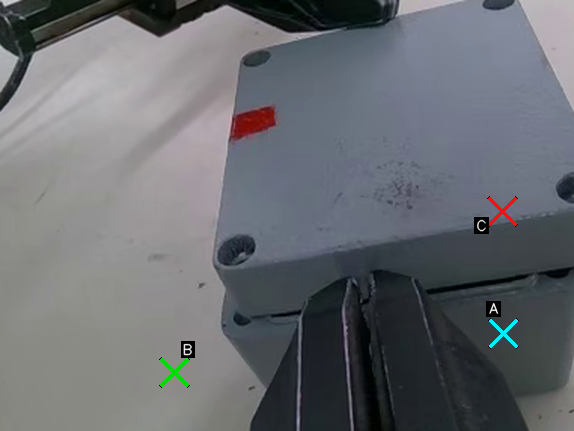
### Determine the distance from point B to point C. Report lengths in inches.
3.6

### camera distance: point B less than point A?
No

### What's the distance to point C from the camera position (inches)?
3.6

